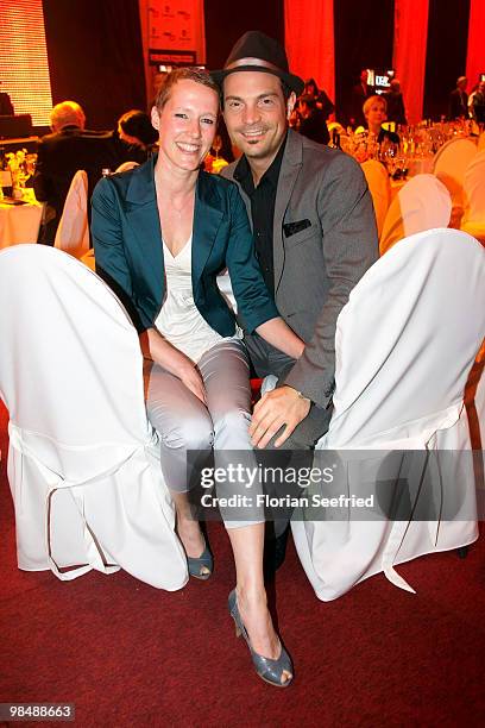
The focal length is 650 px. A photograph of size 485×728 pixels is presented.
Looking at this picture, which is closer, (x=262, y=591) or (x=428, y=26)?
(x=262, y=591)

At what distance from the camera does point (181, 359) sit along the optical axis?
1851mm

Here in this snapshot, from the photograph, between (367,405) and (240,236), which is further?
(240,236)

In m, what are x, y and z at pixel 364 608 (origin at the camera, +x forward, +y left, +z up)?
(1.83, -0.34, -0.69)

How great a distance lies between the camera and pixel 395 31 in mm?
12703

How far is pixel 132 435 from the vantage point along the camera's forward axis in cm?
171

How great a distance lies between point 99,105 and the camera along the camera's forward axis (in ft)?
30.5

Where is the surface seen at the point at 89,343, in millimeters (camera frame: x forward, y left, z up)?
(1573, 370, 50)

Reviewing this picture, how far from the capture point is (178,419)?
1.70 meters

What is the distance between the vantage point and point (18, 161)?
5.03 m

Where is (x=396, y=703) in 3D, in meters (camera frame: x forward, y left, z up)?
(1.53, -0.36, -0.80)

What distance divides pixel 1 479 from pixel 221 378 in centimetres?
120

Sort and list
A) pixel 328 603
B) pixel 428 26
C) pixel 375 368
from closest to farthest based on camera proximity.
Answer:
pixel 375 368 < pixel 328 603 < pixel 428 26

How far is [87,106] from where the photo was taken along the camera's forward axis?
30.2ft

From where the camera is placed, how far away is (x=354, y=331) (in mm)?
1506

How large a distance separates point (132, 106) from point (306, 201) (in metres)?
8.49

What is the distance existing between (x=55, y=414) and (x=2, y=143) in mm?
5419

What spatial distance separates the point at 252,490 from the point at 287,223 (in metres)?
0.79

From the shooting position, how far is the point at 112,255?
1847 mm

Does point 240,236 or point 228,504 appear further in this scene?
point 240,236

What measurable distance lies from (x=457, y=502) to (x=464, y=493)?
0.04 metres

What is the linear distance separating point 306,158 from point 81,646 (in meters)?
1.50

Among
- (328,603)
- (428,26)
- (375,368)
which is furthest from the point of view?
(428,26)
